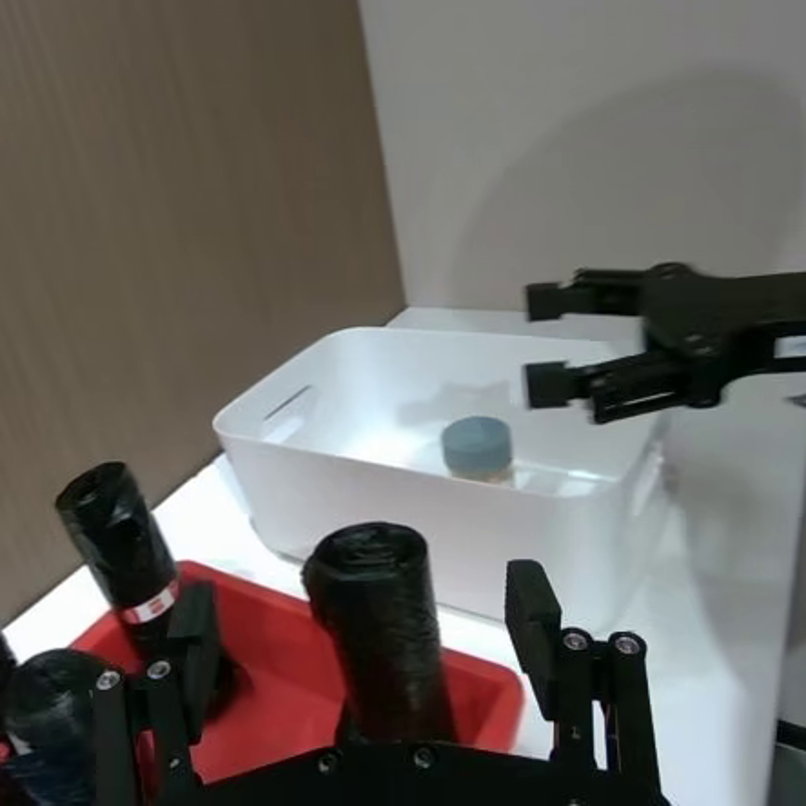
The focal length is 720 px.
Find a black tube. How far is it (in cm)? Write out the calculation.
Location: (367, 574)
Opposite edges: (335, 643), (435, 627)
Apparent size = √((435 - 335)² + (643 - 627)²) = 101 px
True size ≈ 4.2 cm
Depth = focal length × true size / apparent size = 720 × 4.2 / 101 = 29.9 cm
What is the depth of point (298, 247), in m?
0.802
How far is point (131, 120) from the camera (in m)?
0.602
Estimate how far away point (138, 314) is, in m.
0.626
